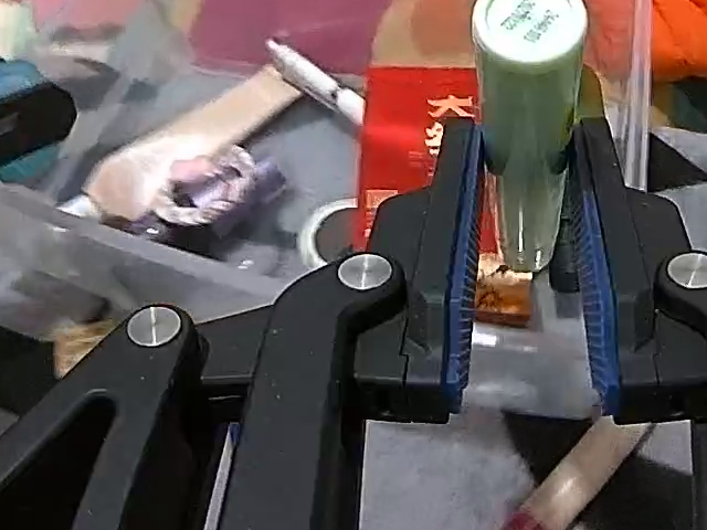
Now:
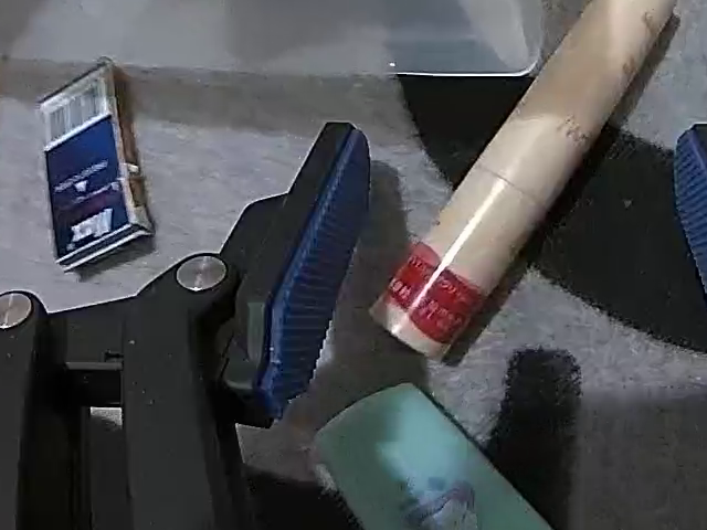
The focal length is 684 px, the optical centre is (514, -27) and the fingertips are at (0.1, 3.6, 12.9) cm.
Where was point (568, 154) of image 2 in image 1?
[610, 466]
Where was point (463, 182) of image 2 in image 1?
[547, 477]
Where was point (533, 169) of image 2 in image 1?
[590, 473]
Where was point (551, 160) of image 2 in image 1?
[601, 468]
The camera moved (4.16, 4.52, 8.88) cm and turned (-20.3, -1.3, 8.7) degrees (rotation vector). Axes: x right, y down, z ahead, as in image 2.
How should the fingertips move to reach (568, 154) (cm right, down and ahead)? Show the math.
In image 1: (610, 466)
Lens distortion: too large to triangulate
Depth ≈ 11.5 cm
Right of the camera = (x - centre x) · depth / focal length = (568 - 514) · 11.5 / 684 = 0.9 cm
Down from the camera = (y - centre y) · depth / focal length = (154 - (-27)) · 11.5 / 684 = 3.0 cm
From the fingertips = (right, down, depth) - fingertips = (0.9, 3.0, 11.5) - (0.1, 3.6, 12.9) = (0.8, -0.6, -1.4) cm
Between the fingers? yes
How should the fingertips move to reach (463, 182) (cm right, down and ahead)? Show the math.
In image 1: (547, 477)
Lens distortion: too large to triangulate
Depth ≈ 11.4 cm
Right of the camera = (x - centre x) · depth / focal length = (463 - 514) · 11.4 / 684 = -0.8 cm
Down from the camera = (y - centre y) · depth / focal length = (182 - (-27)) · 11.4 / 684 = 3.5 cm
From the fingertips = (right, down, depth) - fingertips = (-0.8, 3.5, 11.4) - (0.1, 3.6, 12.9) = (-0.9, -0.1, -1.5) cm
Between the fingers? yes
